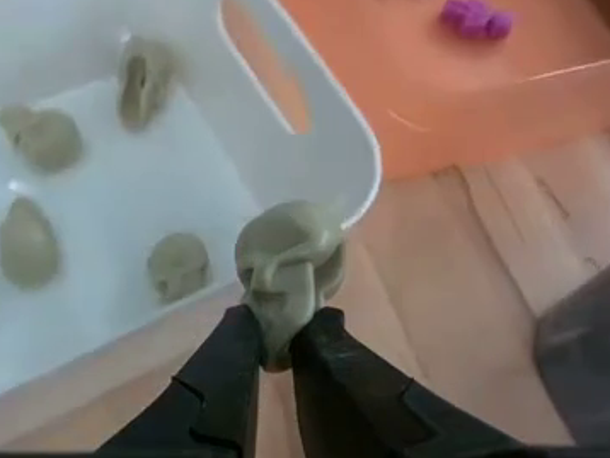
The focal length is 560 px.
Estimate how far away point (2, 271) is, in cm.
19.4
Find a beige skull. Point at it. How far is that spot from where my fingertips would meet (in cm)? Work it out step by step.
Where the fingertips would meet: pixel (288, 341), depth ≈ 10.9 cm
Beige skull: pixel (288, 263), depth ≈ 10.8 cm
Ahead = object depth − fingertip depth = 10.8 − 10.9 = -0.1 cm
Right of the fingertips ≈ 0.0 cm
Down from the fingertips ≈ -1.5 cm
Distance = √(ahead² + right² + down²) = √((-0.1)² + 0.0² + (-1.5)²) = 1.5 cm
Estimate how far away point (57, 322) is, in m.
0.195
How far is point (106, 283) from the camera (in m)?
0.202
